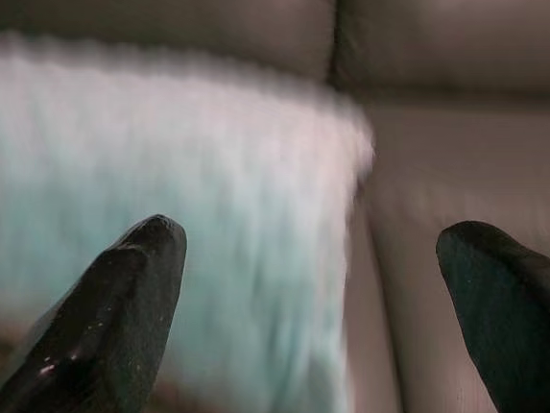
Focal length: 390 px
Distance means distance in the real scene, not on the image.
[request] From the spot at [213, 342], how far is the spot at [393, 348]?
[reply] 10.5 cm
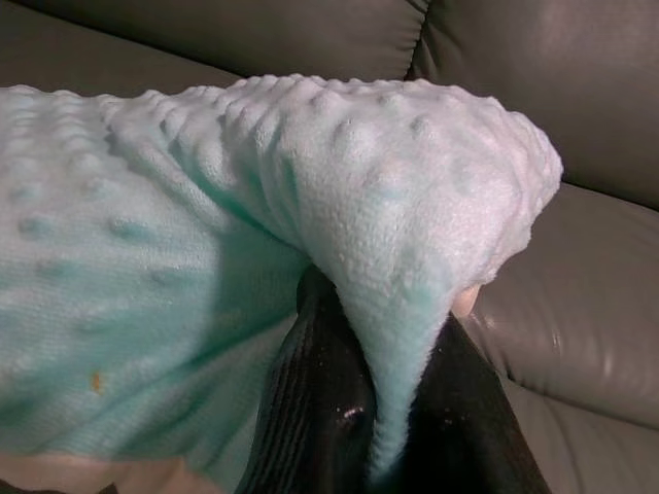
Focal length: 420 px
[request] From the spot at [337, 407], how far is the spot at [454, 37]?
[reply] 56.3 cm
